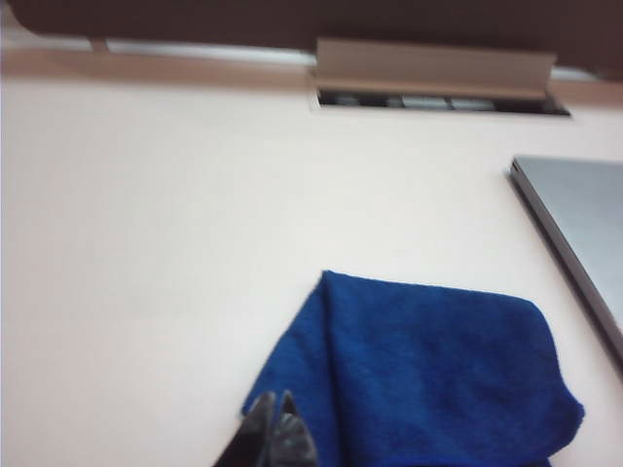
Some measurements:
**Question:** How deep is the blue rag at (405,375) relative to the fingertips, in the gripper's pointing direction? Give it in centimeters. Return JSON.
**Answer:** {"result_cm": 15.2}

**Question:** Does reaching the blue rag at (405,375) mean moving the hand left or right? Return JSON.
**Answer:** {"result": "right"}

